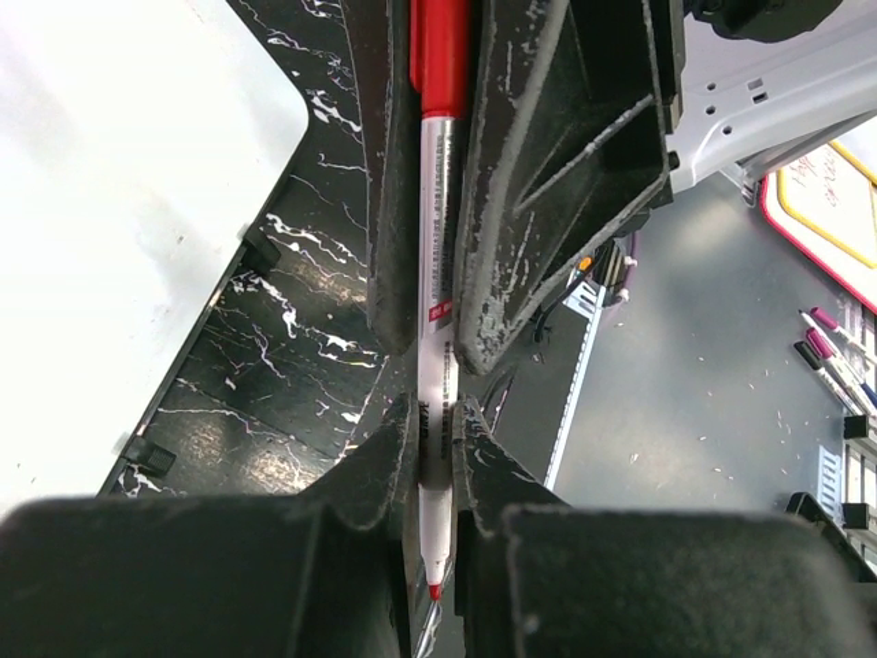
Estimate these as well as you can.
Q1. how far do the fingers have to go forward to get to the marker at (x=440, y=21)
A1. 4.5cm

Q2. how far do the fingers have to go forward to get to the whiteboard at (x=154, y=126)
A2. 20.7cm

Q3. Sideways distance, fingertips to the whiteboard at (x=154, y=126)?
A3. left 16.5cm

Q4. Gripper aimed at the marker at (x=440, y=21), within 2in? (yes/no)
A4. no

